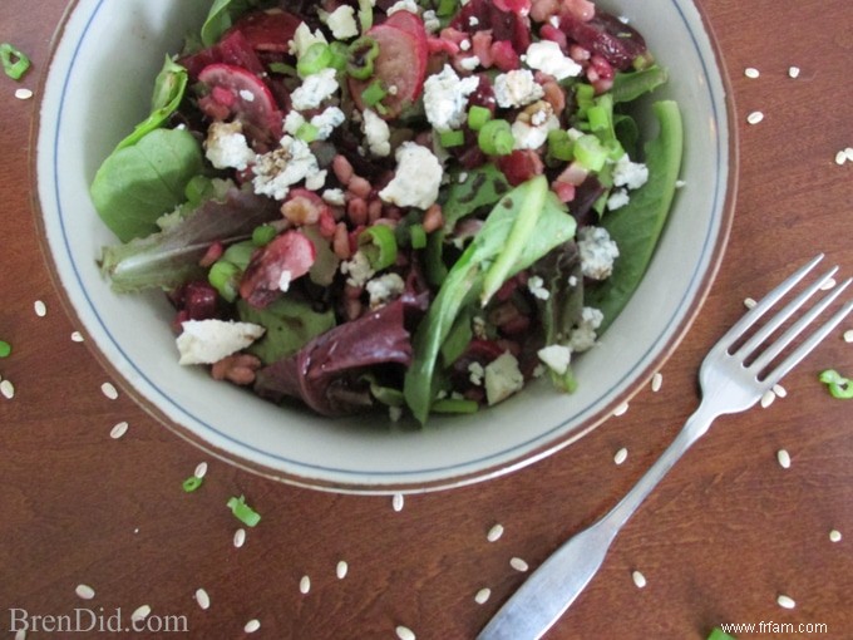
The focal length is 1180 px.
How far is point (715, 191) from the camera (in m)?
0.33
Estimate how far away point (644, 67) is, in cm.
36.1
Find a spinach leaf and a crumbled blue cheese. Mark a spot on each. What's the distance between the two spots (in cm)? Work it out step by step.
Spinach leaf: pixel (476, 272), depth ~ 33.6 cm
Crumbled blue cheese: pixel (213, 339), depth ~ 34.1 cm
Difference across the image ~ 7.8 cm
Depth difference = 34.1 - 33.6 = 0.5 cm
Straight-line distance = sqrt(difference across the image**2 + depth difference**2) = sqrt(7.8**2 + 0.5**2) = 7.8 cm
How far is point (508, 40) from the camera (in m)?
0.36
